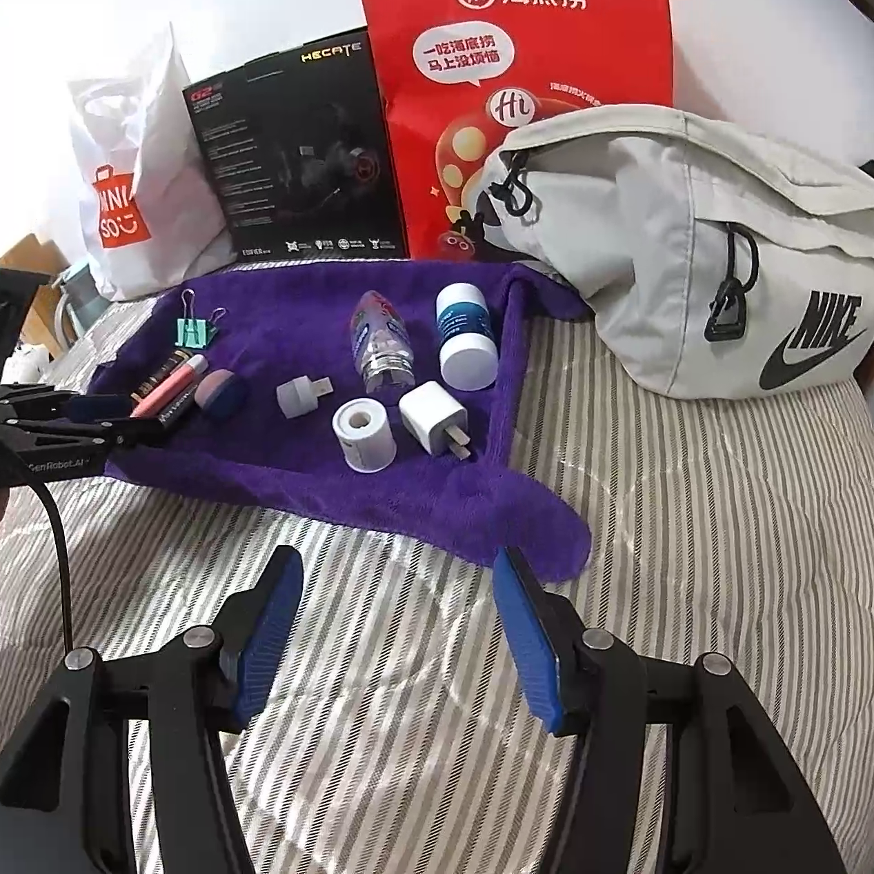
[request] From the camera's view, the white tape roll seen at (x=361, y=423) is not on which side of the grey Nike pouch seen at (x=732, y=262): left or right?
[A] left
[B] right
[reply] B
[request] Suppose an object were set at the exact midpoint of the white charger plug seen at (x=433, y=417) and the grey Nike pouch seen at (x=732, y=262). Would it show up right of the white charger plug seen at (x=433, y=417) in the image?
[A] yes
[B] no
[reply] A
